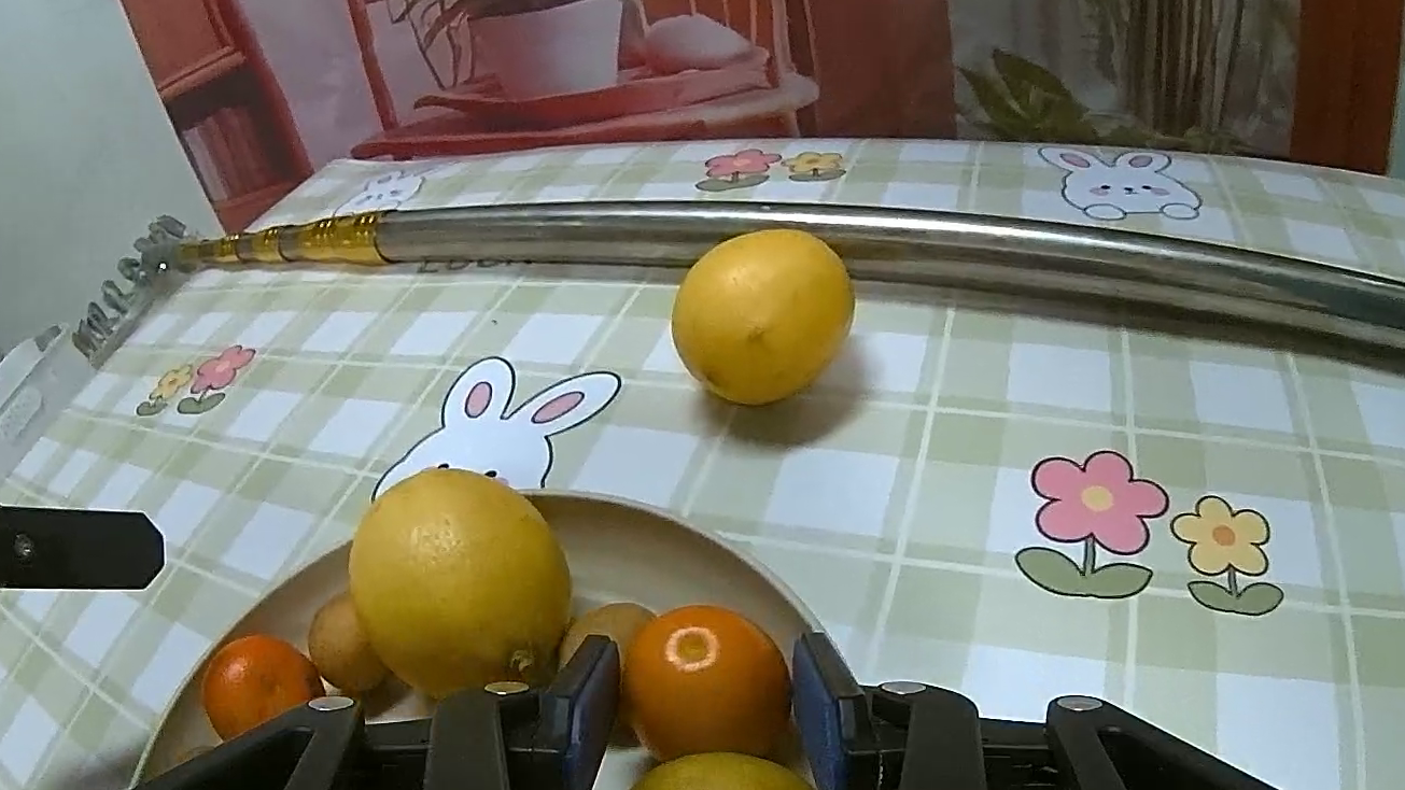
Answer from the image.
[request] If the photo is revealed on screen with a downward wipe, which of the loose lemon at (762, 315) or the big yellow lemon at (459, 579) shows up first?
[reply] the loose lemon
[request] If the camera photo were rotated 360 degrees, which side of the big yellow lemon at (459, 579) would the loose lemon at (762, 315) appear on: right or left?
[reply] right
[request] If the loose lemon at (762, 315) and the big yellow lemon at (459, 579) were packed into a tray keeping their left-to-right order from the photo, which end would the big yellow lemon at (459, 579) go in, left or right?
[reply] left
